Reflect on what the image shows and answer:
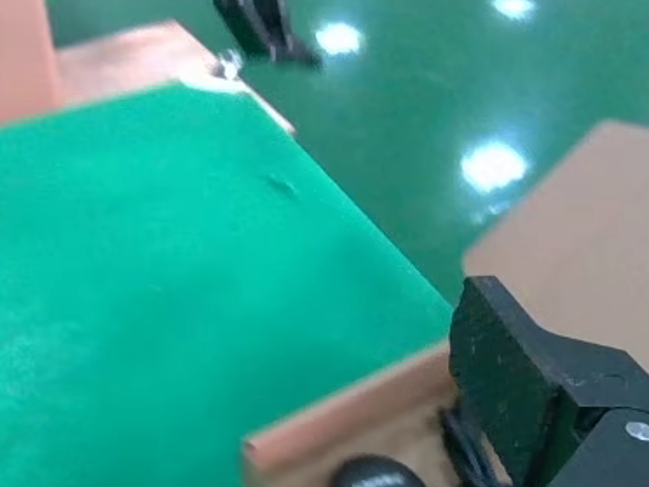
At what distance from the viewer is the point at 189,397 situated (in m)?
0.530

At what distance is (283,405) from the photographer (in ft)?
1.764

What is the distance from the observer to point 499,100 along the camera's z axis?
195.4cm

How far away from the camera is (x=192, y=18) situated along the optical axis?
2087 millimetres

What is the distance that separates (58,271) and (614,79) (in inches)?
69.36

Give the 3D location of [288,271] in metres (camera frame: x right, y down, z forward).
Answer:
(-0.031, 0.023, 0.639)

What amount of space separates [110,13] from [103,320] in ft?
5.622

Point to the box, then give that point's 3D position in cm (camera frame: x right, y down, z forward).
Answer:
(302, 451), at (-1.5, 13.1, 48.5)

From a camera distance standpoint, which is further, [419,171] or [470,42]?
[470,42]

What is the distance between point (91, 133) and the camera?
2.447 feet

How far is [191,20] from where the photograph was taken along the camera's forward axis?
2.076 meters

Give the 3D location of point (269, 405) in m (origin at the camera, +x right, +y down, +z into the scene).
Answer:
(-0.039, 0.114, 0.536)

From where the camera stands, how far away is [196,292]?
608mm

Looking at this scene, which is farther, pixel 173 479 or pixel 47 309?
pixel 47 309

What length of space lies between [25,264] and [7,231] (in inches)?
1.85

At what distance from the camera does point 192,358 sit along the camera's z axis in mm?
558

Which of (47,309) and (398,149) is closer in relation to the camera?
(47,309)

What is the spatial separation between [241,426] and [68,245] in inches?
9.15
